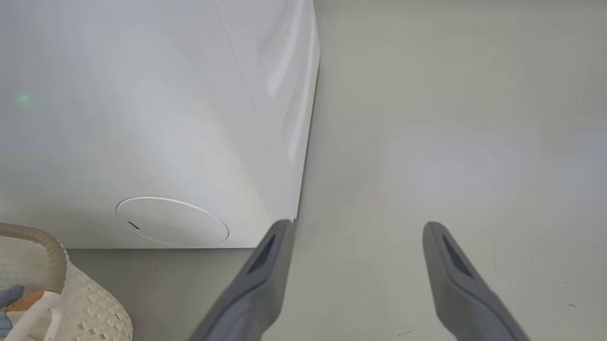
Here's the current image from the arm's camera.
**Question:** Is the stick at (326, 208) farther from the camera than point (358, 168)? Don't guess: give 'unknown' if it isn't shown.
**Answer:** unknown

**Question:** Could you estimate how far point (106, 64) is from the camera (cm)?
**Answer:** Point (106, 64) sits about 19.0 cm away.

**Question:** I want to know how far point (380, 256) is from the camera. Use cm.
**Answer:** Estimated at 36.5 cm.

